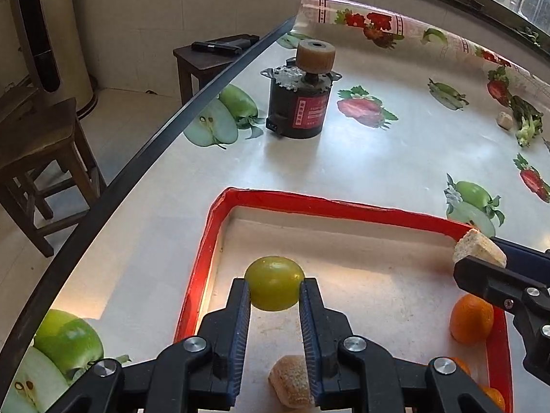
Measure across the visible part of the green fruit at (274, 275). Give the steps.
Actual span ~ 2.4 cm
Opposite edges: (274, 256), (274, 310)
Span in the image = 310 - 256 = 54 px
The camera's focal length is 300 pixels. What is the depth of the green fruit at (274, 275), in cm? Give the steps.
Distance from the camera = focal length * actual span / span in the image = 300 * 2.4 / 54 = 13.3 cm
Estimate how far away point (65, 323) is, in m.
0.138
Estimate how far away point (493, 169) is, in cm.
29.2
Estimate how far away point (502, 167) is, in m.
0.297
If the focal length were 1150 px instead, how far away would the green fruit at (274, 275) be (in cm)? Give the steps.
Distance from the camera = focal length * actual span / span in the image = 1150 * 2.4 / 54 = 51.1 cm
